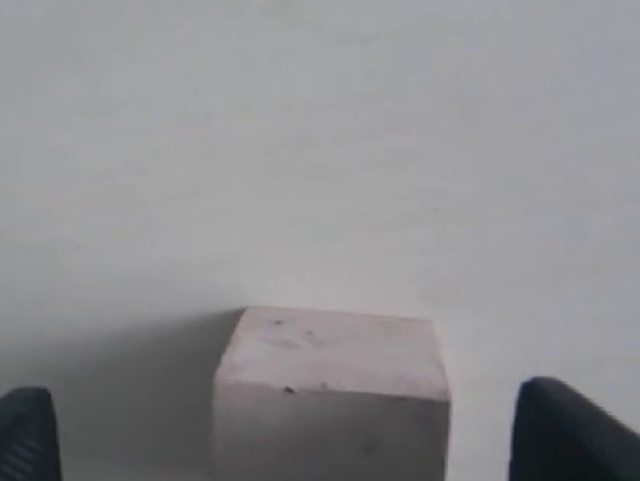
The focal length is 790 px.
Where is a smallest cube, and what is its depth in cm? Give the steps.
Location: (328, 454)
Edge pixels: (211, 446), (447, 464)
Size in the image = sqrt((447 - 211)^2 + (464 - 446)^2) = 237 px
True size: about 4.0 cm
Depth = focal length * true size / size in the image = 790 * 4.0 / 237 = 13.3 cm
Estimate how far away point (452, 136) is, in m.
0.16
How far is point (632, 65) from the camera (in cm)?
15.4
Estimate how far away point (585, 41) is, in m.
0.15
